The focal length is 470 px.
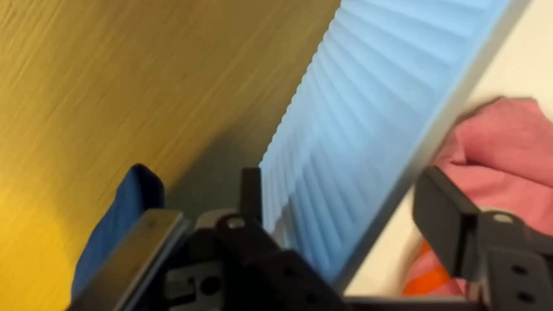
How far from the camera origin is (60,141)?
0.881ft

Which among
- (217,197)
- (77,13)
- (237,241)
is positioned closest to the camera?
(237,241)

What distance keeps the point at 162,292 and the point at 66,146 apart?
194 millimetres

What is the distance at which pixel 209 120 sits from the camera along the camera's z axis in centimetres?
26.8

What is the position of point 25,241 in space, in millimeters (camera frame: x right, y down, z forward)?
(-160, 55, 294)

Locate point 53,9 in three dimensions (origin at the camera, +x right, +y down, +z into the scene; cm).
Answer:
(-11.7, -7.7, 24.0)

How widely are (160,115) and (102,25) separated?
0.057 metres

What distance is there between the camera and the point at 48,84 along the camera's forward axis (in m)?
0.255

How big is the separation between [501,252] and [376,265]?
210mm

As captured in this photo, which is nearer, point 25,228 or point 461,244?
point 461,244

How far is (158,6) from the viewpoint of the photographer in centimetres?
24.2

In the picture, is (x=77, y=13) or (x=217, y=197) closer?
(x=77, y=13)

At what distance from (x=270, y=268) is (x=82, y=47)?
202 millimetres

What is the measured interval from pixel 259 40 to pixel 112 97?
0.293 feet

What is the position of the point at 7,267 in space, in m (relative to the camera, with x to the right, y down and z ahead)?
(-0.176, 0.073, 0.301)

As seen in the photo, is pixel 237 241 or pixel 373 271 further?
pixel 373 271

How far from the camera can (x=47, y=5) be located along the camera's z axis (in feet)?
0.784

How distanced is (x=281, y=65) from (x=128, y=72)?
0.085 metres

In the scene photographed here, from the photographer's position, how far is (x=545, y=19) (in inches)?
9.69

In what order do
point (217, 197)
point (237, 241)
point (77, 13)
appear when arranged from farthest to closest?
point (217, 197) > point (77, 13) > point (237, 241)

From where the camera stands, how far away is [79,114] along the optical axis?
26.3 centimetres

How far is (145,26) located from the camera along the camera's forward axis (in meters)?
0.246

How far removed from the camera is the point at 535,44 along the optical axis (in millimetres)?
251
